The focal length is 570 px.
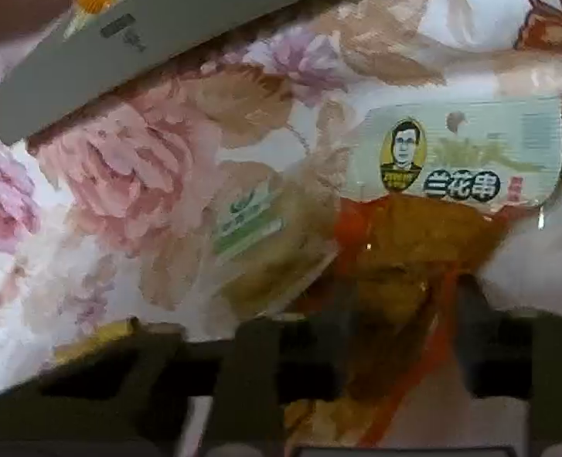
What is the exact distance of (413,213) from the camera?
17.3cm

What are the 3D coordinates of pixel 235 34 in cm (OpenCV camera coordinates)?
(-2.2, -8.4, 24.3)

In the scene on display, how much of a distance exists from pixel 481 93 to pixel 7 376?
0.990ft

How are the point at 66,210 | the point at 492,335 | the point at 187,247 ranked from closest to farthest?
the point at 492,335, the point at 187,247, the point at 66,210

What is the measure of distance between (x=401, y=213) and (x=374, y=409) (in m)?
0.065

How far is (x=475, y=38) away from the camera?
17.8 centimetres

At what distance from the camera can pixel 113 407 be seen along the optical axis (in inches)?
2.87

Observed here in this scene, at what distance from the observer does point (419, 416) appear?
134 millimetres

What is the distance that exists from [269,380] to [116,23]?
20.5 centimetres

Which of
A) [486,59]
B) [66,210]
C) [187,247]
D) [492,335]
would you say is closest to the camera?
[492,335]

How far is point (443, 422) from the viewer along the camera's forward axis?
13.0cm

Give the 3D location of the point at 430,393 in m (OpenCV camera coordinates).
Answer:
(0.035, 0.041, 0.134)

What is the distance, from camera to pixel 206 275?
0.247 m

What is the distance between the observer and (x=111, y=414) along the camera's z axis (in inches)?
2.77

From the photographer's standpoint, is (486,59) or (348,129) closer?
(486,59)

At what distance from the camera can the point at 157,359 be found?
3.45 inches

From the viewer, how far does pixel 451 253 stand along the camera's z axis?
164 millimetres

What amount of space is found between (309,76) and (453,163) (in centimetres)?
7.6

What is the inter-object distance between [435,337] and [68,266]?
26.8 cm

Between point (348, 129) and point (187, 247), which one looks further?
point (187, 247)

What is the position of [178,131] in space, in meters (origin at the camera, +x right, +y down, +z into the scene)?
(-0.054, -0.049, 0.291)

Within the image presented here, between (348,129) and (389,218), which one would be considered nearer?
(389,218)

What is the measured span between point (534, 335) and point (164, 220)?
0.233 meters
